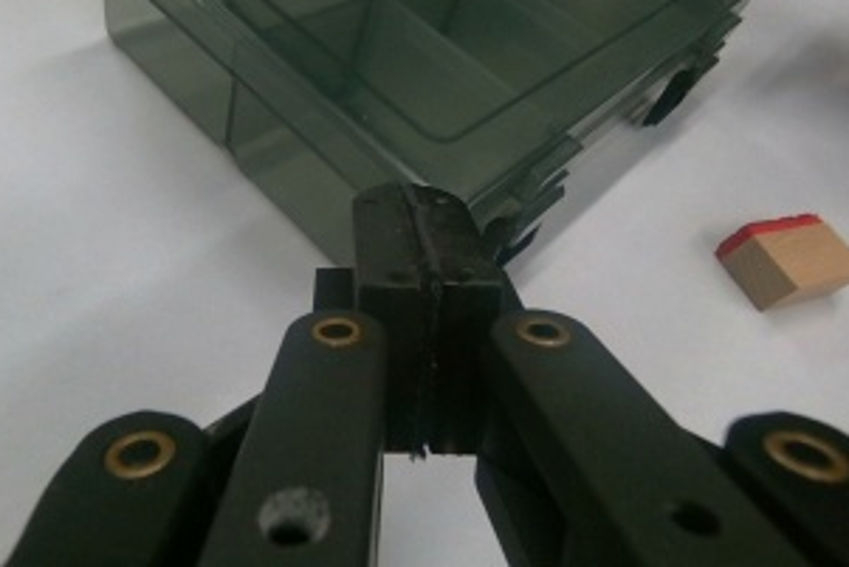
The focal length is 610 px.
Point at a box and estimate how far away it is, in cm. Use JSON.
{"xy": [416, 38], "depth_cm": 15.7}
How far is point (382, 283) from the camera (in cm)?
7.7
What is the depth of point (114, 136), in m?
0.170
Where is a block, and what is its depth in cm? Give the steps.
Location: (788, 260)
Edges: (730, 274), (845, 243)
Apparent size = √((845 − 730)² + (274 − 243)²) = 119 px
True size ≈ 3.8 cm
Distance from the camera = focal length × true size ÷ apparent size = 610 × 3.8 ÷ 119 = 19.5 cm
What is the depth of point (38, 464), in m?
0.116
